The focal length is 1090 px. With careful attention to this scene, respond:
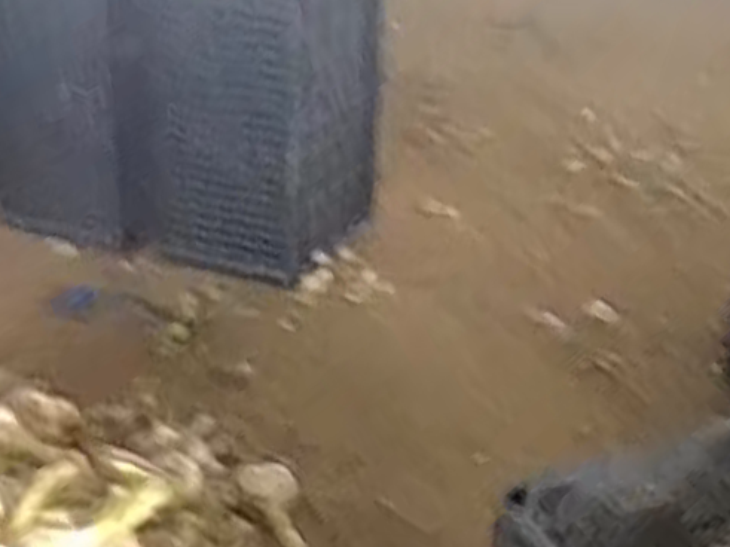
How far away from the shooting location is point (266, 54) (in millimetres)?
1365

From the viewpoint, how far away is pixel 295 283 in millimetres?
1534

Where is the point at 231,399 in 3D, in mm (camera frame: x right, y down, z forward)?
(-157, 147, 1273)

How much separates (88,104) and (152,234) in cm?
20.3

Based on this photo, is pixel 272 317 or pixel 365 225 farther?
pixel 365 225

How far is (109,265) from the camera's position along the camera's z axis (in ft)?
5.202

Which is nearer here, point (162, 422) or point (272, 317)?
point (162, 422)

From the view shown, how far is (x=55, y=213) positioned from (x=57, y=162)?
0.080 meters

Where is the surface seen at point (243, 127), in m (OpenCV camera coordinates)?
(-0.160, -0.192, 1.427)

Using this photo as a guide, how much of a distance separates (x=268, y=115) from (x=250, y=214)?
0.151m

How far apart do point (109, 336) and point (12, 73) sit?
0.409 meters

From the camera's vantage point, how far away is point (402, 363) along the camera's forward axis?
1.406 m

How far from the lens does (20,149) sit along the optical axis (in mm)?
1583

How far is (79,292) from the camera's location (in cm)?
150.2

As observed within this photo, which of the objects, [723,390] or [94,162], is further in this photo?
[94,162]

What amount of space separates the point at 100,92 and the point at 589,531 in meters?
0.963

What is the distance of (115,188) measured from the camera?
1564 millimetres

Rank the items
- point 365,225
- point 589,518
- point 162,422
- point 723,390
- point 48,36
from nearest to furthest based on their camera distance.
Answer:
1. point 589,518
2. point 162,422
3. point 723,390
4. point 48,36
5. point 365,225

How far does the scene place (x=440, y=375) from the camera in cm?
138.8

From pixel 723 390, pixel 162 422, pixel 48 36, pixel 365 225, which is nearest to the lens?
pixel 162 422

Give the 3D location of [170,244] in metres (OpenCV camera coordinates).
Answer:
(-0.281, -0.042, 1.570)

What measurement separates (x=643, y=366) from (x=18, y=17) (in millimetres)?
975

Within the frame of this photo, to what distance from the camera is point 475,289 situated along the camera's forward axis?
158.2 centimetres
